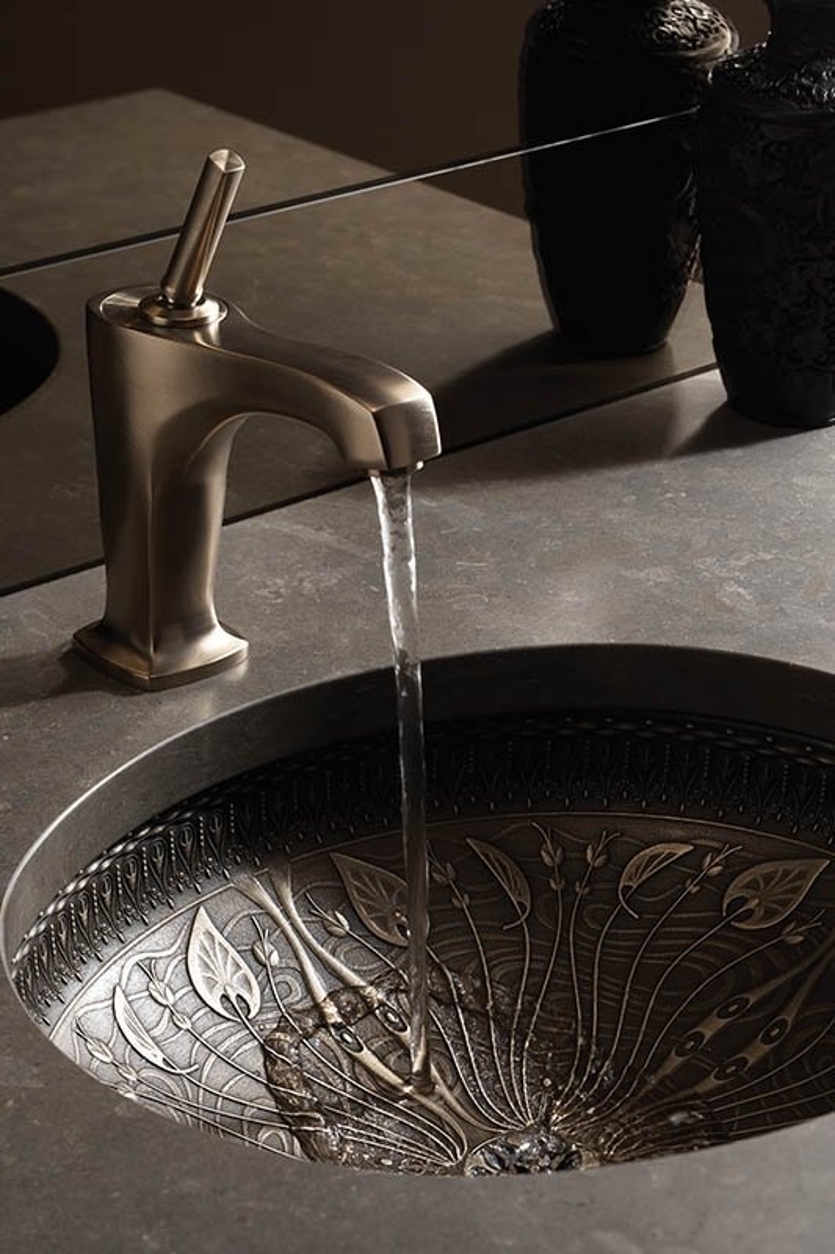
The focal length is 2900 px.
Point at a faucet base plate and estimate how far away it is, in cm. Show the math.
Pixel: (162, 662)
Edge pixels: (75, 648), (245, 660)
Size in the image = sqrt((245 - 75)^2 + (660 - 648)^2) = 170 px
Physical size: about 6.3 cm
Distance = focal length * physical size / size in the image = 2900 * 6.3 / 170 = 107.5 cm
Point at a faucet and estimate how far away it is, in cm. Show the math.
Pixel: (191, 431)
Edge pixels: (135, 685), (243, 163)
Size in the image = sqrt((243 - 135)^2 + (685 - 163)^2) = 533 px
Physical size: about 18.8 cm
Distance = focal length * physical size / size in the image = 2900 * 18.8 / 533 = 102.3 cm
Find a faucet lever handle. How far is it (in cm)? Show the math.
Pixel: (202, 229)
Edge pixels: (174, 308), (231, 149)
Size in the image = sqrt((231 - 174)^2 + (308 - 149)^2) = 169 px
Physical size: about 5.8 cm
Distance = focal length * physical size / size in the image = 2900 * 5.8 / 169 = 99.5 cm
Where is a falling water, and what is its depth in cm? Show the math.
Pixel: (409, 740)
Edge pixels: (395, 477), (423, 1088)
Size in the image = sqrt((423 - 395)^2 + (1088 - 477)^2) = 612 px
Physical size: about 21.1 cm
Distance = focal length * physical size / size in the image = 2900 * 21.1 / 612 = 100.0 cm
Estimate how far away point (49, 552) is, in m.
1.150
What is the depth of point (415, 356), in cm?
124.2
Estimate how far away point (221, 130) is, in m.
1.119
